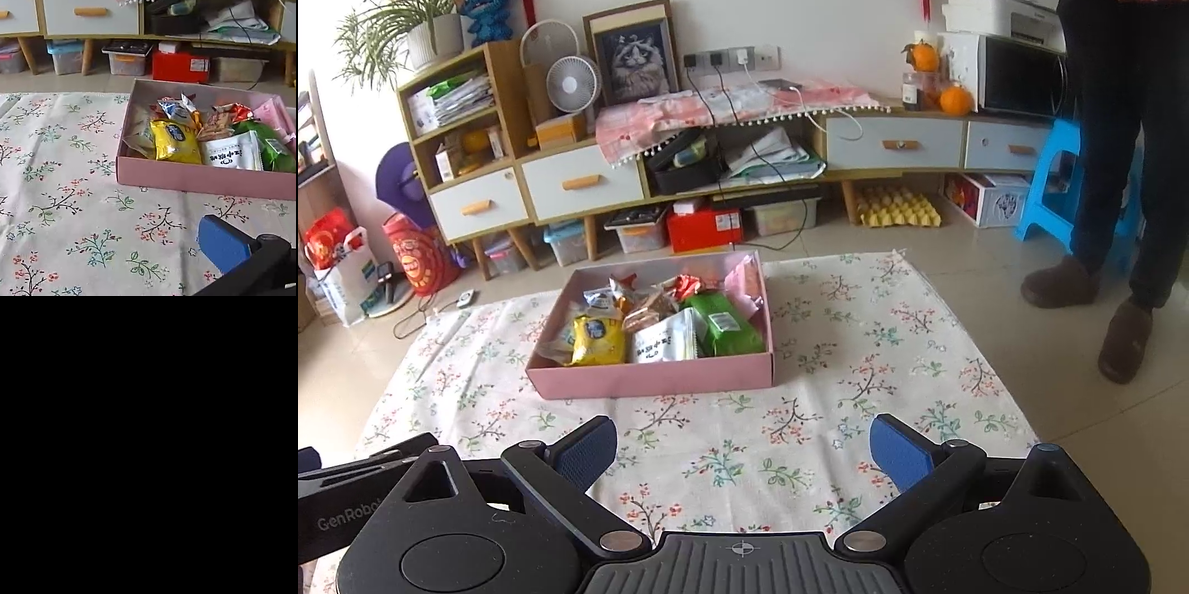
distance camera the floral cloth at [44, 178]
A rough figure will do. 401 millimetres
distance camera the low cabinet at [92, 13]
A rough figure will do. 1108 millimetres
distance camera the yellow bag at [175, 143]
A rough figure will do. 395 millimetres
distance camera the spot at [71, 73]
A rough figure will do. 1321 millimetres
distance camera the green pack at [277, 147]
A rough figure will do. 400 millimetres
distance camera the white pouch at [233, 154]
A rough figure will do. 392 millimetres
What's the camera's distance to the pink box at [209, 180]? A rough figure will do. 383 millimetres
